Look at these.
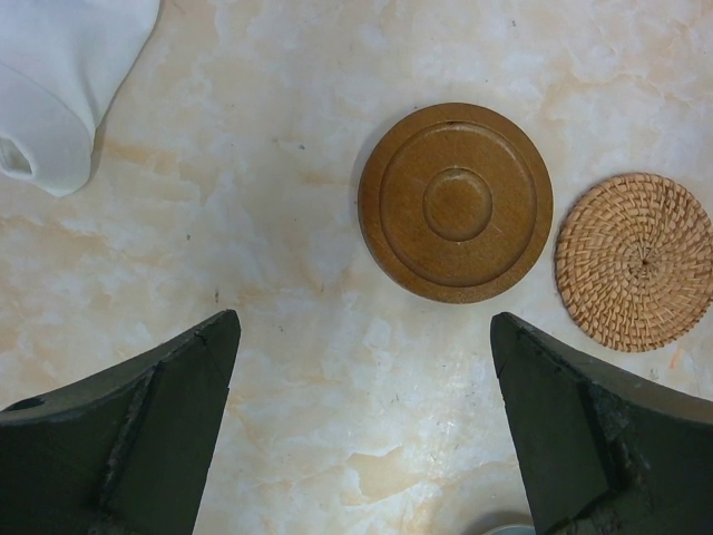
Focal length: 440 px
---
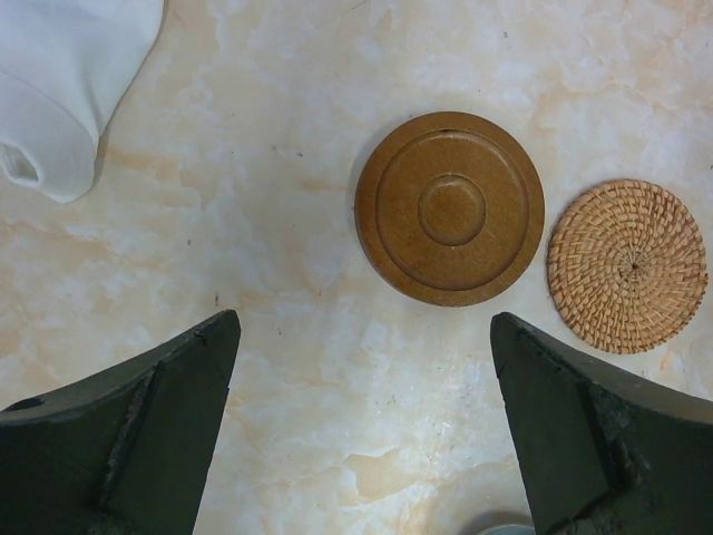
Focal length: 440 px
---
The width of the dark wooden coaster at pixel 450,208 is 10.7 cm.
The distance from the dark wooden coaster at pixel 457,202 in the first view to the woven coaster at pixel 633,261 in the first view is 11.4 cm.
